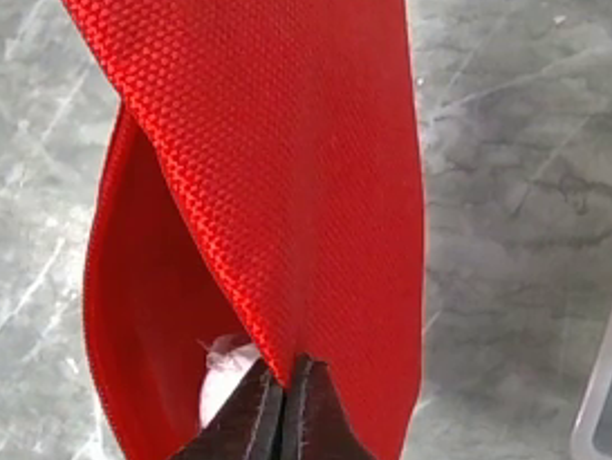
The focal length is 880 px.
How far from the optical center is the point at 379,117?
16.8cm

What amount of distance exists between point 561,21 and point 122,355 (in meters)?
0.180

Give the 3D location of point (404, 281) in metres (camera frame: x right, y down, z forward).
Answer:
(0.021, 0.011, 0.188)

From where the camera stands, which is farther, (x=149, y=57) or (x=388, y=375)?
(x=388, y=375)

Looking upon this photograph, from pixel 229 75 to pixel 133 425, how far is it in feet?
0.327

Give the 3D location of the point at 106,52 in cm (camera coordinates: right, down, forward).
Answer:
(-2.4, -2.2, 10.9)

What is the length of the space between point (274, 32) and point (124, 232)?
0.171 feet

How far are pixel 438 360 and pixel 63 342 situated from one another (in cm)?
14.2

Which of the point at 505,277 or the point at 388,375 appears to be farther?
the point at 505,277

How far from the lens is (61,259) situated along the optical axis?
33.2cm

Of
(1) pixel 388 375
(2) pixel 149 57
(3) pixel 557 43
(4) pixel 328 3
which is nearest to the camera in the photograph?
(2) pixel 149 57

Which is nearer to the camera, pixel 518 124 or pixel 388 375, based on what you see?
pixel 388 375

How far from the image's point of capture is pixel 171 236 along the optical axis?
17.1 cm

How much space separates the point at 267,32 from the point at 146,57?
24 mm

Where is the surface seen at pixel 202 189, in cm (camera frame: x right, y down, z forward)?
(-1.4, -0.5, 11.6)

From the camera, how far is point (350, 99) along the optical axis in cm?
15.6

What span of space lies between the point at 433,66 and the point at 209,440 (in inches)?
8.34

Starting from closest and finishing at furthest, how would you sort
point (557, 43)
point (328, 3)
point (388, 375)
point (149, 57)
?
point (149, 57), point (328, 3), point (388, 375), point (557, 43)

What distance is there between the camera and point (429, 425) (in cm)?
30.6

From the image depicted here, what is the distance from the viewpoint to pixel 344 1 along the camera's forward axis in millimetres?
154

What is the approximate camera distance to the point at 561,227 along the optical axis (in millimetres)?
288

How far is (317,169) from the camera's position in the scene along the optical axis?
0.144 m

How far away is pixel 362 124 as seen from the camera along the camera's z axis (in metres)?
0.161
